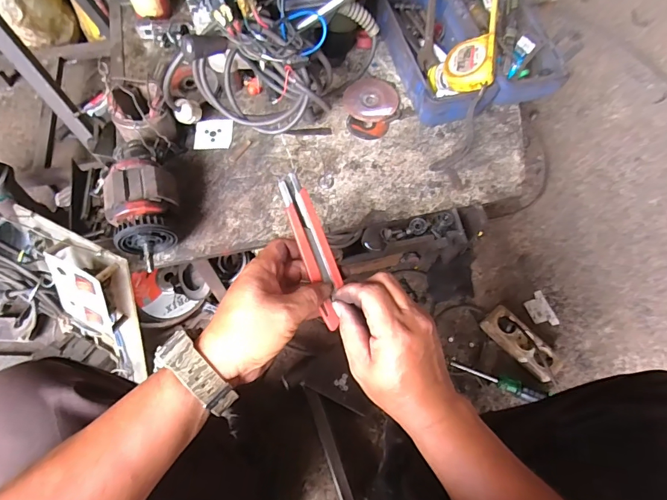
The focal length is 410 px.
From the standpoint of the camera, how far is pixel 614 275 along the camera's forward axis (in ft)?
3.00

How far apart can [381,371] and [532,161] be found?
2.895ft

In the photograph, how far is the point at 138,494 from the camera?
0.917 feet

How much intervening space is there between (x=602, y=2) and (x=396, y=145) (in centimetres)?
107.6

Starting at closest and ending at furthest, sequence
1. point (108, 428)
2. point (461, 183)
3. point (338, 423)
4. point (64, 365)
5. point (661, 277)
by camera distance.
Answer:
1. point (108, 428)
2. point (64, 365)
3. point (461, 183)
4. point (338, 423)
5. point (661, 277)

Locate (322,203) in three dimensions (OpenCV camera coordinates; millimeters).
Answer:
(-18, -70, 608)

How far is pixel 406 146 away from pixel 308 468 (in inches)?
23.10

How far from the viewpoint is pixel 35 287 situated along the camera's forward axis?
1.759ft

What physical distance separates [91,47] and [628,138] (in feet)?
4.57

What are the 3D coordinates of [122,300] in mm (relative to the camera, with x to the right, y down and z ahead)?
(-303, 73, 568)

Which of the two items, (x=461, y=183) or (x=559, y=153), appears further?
(x=559, y=153)

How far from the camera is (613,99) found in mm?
1102

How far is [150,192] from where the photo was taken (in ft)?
1.66

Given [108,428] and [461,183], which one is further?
[461,183]

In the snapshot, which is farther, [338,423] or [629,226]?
[629,226]

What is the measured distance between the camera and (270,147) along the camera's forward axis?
641 mm

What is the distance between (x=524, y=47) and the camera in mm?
641

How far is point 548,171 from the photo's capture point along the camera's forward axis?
3.322 ft

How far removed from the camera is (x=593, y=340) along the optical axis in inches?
33.72

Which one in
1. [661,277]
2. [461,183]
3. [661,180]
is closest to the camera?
[461,183]

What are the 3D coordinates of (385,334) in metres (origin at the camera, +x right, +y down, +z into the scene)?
(0.041, 0.067, 0.327)

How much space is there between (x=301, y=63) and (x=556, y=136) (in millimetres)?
824

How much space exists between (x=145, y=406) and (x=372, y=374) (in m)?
0.17
